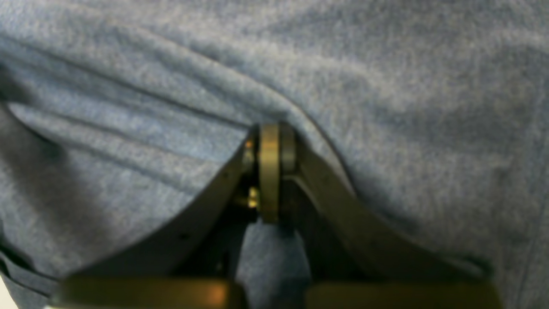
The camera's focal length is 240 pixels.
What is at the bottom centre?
A dark gripper
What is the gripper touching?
It appears to be touching or pinching a fold of blue-grey fabric.
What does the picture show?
A close-up of a dark gripper against rumpled, blue-grey fabric.
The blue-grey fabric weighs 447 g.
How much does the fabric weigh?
447 g
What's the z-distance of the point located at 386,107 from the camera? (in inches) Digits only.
4.0
